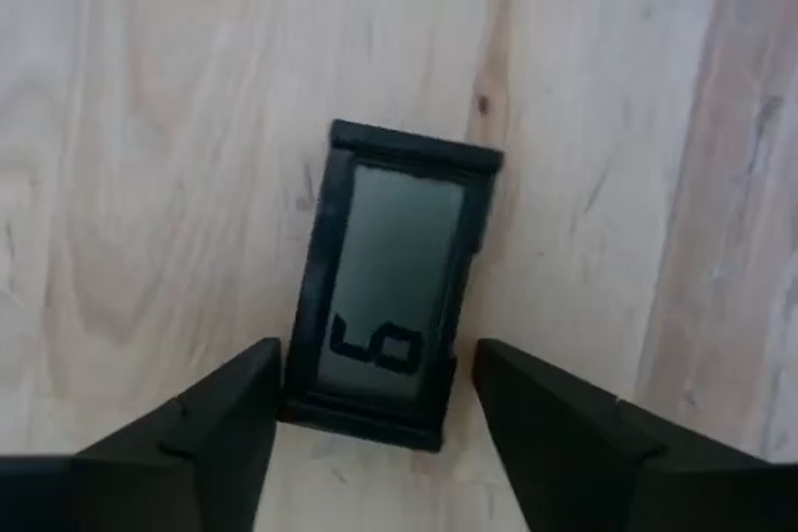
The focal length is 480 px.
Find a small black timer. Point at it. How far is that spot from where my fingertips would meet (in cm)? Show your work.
Where the fingertips would meet: at (379, 355), depth ≈ 11.0 cm
Small black timer: at (393, 302), depth ≈ 8.6 cm
Forward = object depth - fingertip depth = 8.6 - 11.0 = -2.4 cm
Right of the fingertips ≈ 0.0 cm
Down from the fingertips ≈ -1.4 cm
Total distance = sqrt(forward^2 + right^2 + down^2) = sqrt((-2.4)^2 + 0.0^2 + (-1.4)^2) = 2.8 cm
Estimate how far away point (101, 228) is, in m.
0.10
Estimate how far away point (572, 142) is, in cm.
9.3
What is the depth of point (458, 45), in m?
0.09
